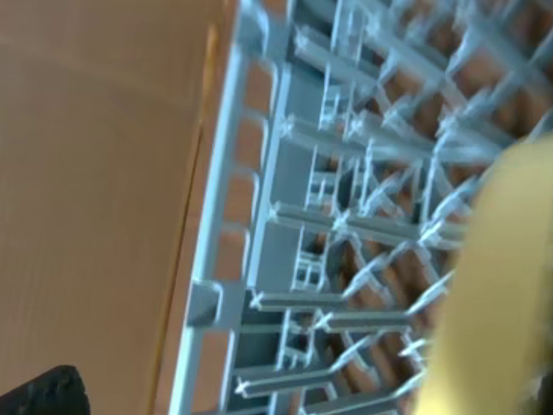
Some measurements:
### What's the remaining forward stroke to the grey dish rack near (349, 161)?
About 0.273 meters along the axis.

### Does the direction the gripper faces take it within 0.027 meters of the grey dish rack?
no

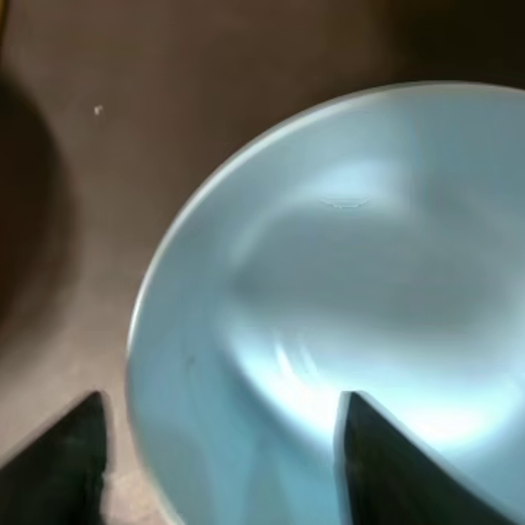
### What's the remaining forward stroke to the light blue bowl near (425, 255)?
About 0.058 meters along the axis.

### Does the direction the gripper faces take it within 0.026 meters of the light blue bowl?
no

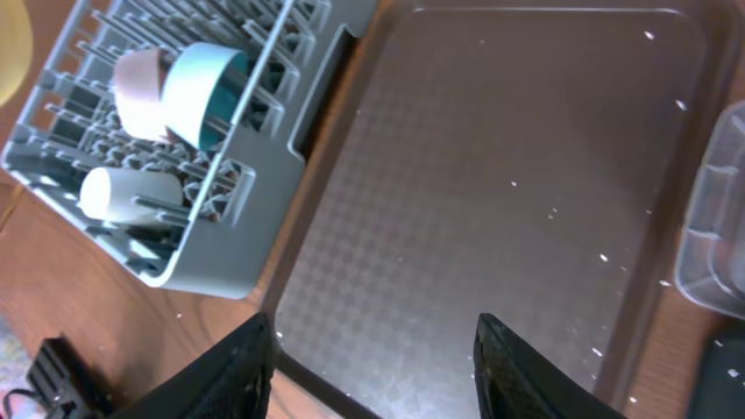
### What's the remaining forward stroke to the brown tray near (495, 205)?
About 0.209 meters along the axis.

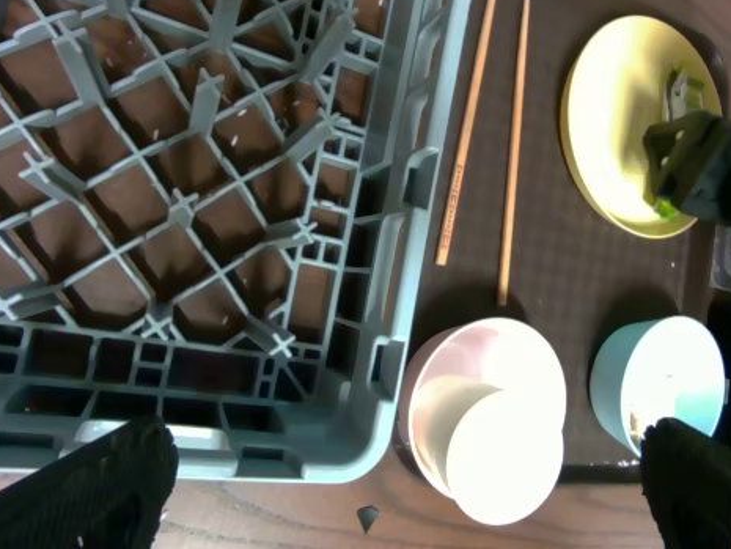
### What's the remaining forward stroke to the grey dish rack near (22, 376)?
About 0.132 meters along the axis.

